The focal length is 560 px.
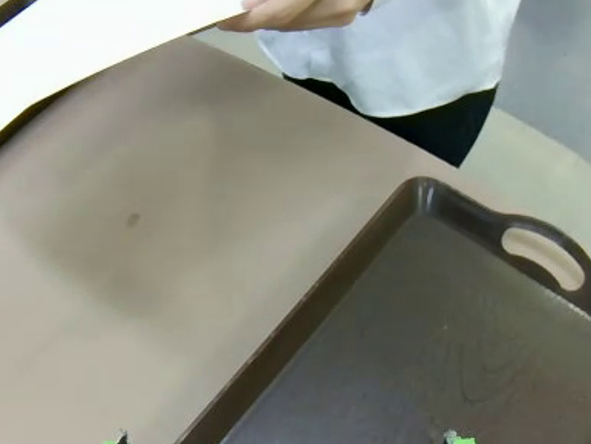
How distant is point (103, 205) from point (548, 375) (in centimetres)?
41.1

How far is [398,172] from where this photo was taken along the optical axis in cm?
48.2

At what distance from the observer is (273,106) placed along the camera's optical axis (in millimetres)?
535

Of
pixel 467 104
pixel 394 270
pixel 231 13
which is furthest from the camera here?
pixel 467 104

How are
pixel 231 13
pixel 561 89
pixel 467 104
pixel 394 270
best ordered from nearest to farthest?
pixel 231 13
pixel 394 270
pixel 467 104
pixel 561 89

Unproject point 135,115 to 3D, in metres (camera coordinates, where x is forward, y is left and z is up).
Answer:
(0.556, 0.163, 0.113)

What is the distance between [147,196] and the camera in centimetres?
49.6

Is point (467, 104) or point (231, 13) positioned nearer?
point (231, 13)

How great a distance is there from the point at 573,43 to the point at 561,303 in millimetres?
1677

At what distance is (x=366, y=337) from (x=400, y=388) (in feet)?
0.156

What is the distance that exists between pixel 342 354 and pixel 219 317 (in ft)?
0.326

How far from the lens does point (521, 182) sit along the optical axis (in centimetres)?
144.9

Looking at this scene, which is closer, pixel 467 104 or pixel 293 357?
pixel 293 357

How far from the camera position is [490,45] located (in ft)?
1.833

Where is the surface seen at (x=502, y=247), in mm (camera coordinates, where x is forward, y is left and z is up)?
(449, -175, -18)

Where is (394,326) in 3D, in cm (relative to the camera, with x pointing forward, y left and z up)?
(42.7, -7.8, -8.1)

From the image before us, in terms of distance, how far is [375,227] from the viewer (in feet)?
1.477

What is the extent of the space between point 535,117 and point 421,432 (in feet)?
4.706

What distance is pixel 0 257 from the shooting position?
48.0 cm

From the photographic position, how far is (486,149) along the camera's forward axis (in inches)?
60.18

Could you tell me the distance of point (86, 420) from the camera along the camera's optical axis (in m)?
0.392

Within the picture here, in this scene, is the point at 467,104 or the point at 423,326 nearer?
the point at 423,326

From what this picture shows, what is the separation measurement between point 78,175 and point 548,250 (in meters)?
0.442
